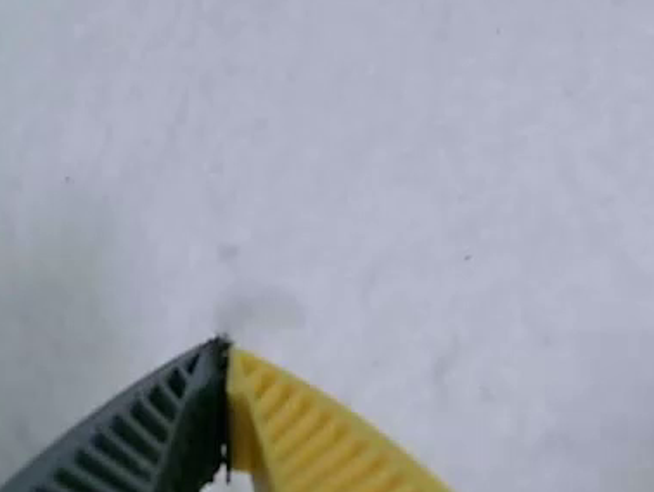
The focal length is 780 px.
[request] how far is it pixel (206, 130) to pixel (397, 309)
Give it in centimeters.
[reply] 6.6 cm
[request] how far is it pixel (327, 2) to pixel (421, 123)
Give it in centimeters.
[reply] 4.4 cm
[request] how far is it pixel (37, 219) to pixel (651, 369)
Give it in centimeters.
[reply] 15.0 cm
[request] Depth to pixel (327, 2), please. Give it in centimeters.
[reply] 21.5 cm
